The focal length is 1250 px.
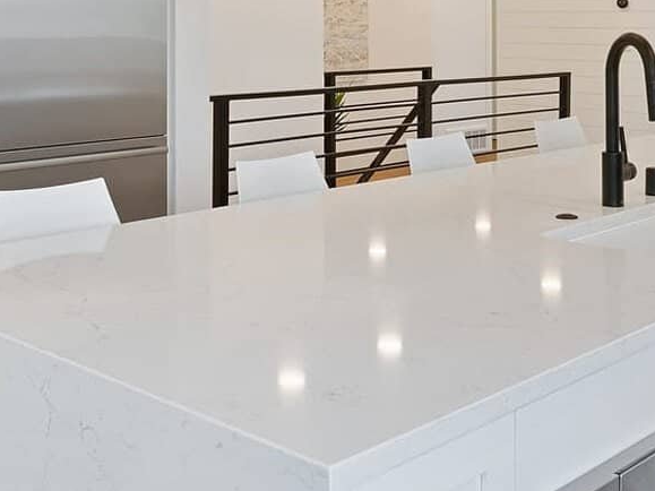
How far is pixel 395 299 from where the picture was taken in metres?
1.67

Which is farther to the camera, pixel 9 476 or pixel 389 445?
pixel 9 476

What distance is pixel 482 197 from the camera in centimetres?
270

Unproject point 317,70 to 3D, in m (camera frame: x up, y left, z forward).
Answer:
(1.07, 0.06, 7.65)

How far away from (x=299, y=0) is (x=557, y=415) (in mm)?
6361

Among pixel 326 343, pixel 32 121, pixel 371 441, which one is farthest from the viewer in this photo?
pixel 32 121

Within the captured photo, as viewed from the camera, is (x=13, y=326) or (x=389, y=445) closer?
(x=389, y=445)

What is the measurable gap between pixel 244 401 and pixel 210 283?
580mm

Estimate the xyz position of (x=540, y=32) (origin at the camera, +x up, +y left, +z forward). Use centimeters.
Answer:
(154, -153, 905)

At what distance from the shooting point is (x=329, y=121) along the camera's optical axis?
25.8 feet

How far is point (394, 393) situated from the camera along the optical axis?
1.22 m

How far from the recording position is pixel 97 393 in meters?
1.30

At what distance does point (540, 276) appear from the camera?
1812 millimetres

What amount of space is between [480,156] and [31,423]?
9.13 m

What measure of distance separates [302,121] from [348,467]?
654 cm

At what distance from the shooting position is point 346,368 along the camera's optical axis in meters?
1.32

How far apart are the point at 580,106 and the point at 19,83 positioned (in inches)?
225

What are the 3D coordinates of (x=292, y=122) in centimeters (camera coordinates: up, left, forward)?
(73, 21, 742)

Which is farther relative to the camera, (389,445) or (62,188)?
(62,188)

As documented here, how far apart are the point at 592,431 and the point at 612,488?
7 centimetres

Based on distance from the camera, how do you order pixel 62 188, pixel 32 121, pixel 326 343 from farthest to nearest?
pixel 32 121 → pixel 62 188 → pixel 326 343

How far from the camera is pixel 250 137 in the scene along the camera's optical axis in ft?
24.2

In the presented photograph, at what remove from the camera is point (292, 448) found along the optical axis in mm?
1077
